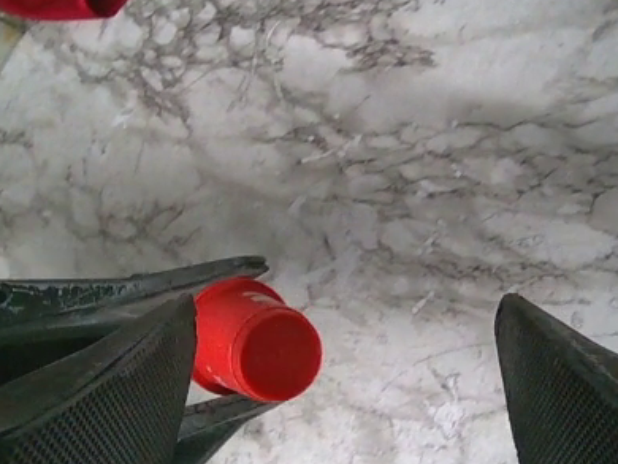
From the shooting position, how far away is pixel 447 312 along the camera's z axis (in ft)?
1.178

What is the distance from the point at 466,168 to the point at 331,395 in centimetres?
16.2

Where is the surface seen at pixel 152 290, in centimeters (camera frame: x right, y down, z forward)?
(-4.8, 1.8, 19.6)

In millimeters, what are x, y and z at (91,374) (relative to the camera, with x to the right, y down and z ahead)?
(-33, 22, 97)

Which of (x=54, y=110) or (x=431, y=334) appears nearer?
(x=431, y=334)

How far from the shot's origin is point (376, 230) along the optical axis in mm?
396

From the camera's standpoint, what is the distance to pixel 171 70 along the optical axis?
0.528 m

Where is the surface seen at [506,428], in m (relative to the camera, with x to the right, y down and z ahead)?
(0.107, 0.106, 0.327)

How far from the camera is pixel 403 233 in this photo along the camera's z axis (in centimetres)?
38.6

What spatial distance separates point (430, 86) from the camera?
40.2 cm

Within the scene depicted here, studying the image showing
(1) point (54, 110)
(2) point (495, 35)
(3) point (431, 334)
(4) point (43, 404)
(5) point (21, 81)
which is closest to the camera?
(4) point (43, 404)

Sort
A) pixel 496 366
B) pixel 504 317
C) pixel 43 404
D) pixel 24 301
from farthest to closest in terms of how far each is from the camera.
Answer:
pixel 496 366 → pixel 24 301 → pixel 504 317 → pixel 43 404

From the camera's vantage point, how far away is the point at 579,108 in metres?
0.349

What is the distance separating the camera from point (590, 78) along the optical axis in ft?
1.148

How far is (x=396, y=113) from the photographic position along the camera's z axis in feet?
1.344

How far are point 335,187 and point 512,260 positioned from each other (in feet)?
0.427

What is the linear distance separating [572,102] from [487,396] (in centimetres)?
17.6

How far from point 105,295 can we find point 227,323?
1.80 inches

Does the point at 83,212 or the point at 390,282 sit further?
the point at 83,212

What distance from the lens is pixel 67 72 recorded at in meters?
0.599

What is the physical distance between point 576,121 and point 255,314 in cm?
26.2

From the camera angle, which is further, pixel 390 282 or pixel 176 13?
pixel 176 13

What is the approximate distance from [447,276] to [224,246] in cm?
16.9
